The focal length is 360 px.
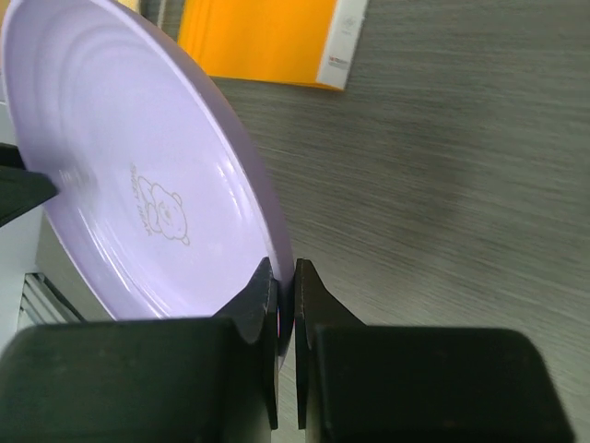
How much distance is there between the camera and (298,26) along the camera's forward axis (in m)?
0.31

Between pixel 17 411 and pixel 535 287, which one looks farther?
pixel 535 287

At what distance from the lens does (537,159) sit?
213 mm

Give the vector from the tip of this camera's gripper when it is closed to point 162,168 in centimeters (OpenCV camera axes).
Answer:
(-6.0, -4.3, 2.0)

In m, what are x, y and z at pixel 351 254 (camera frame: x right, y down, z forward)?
(0.044, 0.026, 0.287)

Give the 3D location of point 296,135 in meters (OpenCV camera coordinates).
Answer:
(0.000, -0.076, 0.322)

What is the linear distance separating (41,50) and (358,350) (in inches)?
7.64

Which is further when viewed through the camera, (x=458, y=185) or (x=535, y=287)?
(x=458, y=185)

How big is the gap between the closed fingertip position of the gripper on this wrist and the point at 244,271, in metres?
0.02

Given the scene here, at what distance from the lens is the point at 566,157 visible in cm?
20.5

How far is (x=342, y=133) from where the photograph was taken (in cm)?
29.3

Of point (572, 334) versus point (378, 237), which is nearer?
point (572, 334)

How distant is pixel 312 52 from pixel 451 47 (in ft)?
0.36

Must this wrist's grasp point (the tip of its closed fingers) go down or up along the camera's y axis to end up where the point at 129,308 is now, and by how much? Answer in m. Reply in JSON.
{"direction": "down", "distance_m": 0.037}

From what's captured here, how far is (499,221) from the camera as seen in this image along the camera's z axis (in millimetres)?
225

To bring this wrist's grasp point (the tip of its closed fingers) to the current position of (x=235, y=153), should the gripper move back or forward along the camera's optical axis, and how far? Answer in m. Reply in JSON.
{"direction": "back", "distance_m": 0.047}

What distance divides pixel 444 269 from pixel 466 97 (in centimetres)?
11.6

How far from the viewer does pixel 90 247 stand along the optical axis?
22.9cm

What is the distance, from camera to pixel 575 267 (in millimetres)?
202

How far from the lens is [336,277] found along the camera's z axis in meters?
0.30

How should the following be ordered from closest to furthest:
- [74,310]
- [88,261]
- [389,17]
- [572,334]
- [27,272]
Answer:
[572,334] → [88,261] → [389,17] → [74,310] → [27,272]

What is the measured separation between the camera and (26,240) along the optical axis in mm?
695

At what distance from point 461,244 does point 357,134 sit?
0.375ft

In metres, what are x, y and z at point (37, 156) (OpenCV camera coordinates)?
(-0.149, -0.037, 0.206)

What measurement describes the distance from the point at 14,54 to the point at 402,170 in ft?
0.76

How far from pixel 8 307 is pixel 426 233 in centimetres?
82.6

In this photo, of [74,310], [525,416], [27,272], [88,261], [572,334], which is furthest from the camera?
[27,272]
